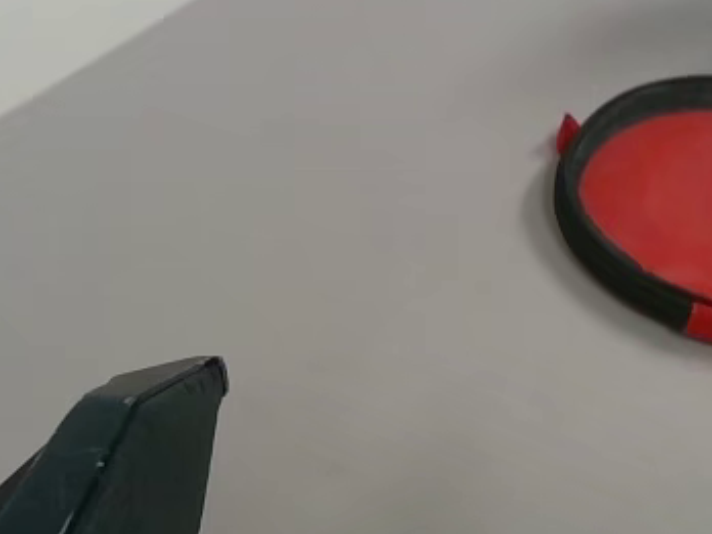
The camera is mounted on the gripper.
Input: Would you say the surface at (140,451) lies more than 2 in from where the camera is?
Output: Yes.
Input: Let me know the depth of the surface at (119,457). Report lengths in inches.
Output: 2.8 in.
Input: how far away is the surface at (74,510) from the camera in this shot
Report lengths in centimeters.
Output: 6.4 cm.
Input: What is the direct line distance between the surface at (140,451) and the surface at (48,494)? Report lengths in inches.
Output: 0.4 in.
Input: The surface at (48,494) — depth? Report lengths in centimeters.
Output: 6.6 cm.
